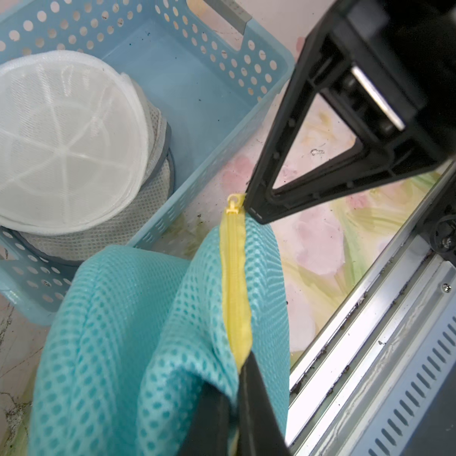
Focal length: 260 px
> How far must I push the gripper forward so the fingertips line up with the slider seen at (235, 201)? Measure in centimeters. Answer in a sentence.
The along-axis distance from the fingertips to the slider seen at (235, 201) works out to 6.8 centimeters.
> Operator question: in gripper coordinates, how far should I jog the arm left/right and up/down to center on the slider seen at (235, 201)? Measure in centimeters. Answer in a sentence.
Move the gripper 0.2 centimeters to the right and 3.4 centimeters up.
